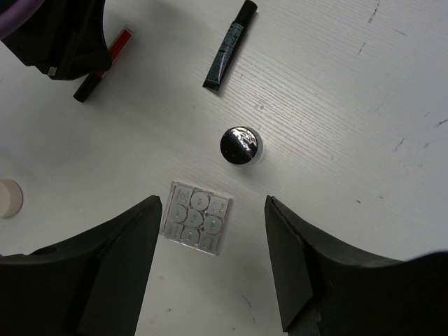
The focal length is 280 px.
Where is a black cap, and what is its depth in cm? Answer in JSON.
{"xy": [239, 141], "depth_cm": 21.0}
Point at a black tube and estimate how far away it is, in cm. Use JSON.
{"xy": [236, 31], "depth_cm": 28.2}
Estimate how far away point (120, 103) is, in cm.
32.4
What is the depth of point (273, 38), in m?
0.29
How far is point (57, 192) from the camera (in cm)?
34.4
